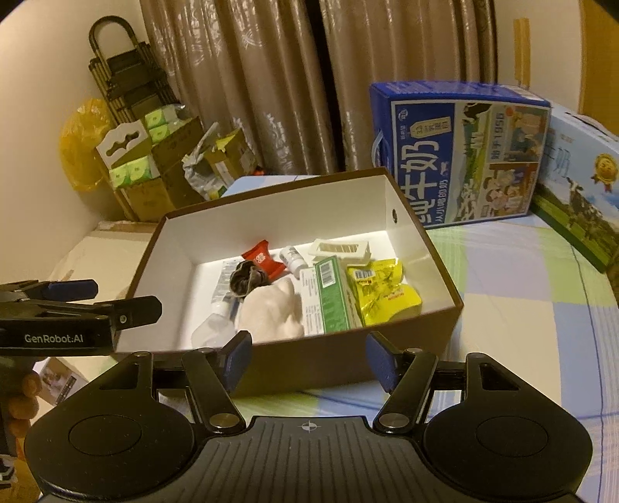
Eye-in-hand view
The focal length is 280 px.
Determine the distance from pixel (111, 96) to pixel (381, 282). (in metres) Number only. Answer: 1.761
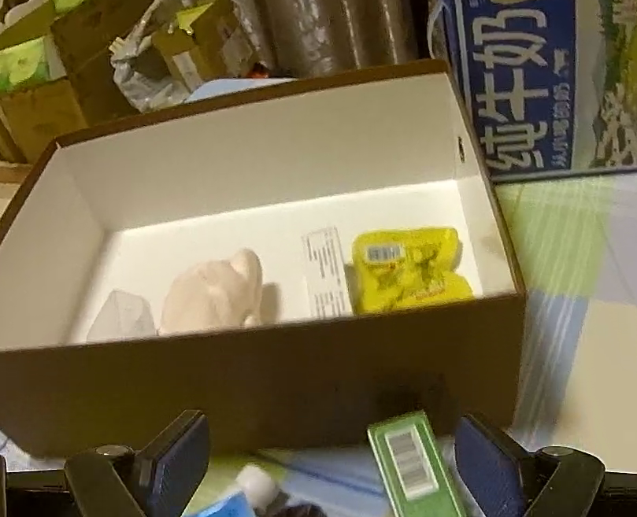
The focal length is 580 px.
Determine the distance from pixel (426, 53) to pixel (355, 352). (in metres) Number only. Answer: 1.450
